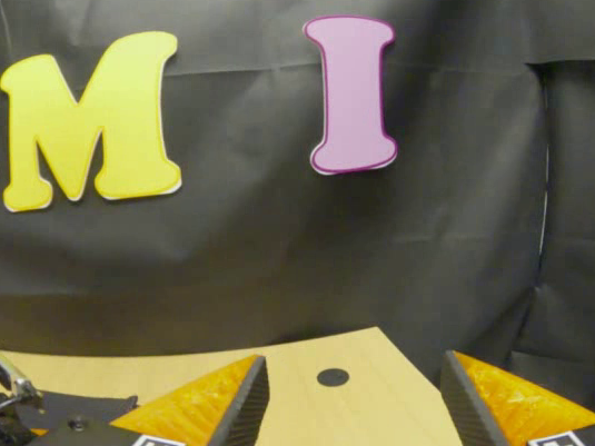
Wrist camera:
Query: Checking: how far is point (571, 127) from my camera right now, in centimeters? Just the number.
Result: 54.9
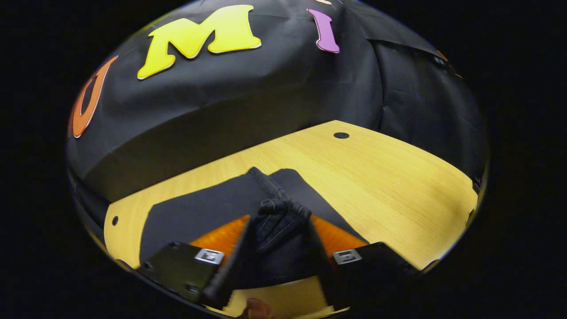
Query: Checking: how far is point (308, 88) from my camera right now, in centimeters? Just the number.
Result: 40.6
